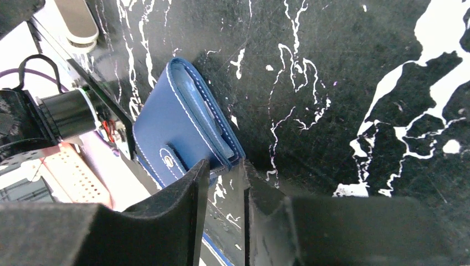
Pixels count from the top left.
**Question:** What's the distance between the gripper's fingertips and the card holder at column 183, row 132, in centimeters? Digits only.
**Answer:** 3.1

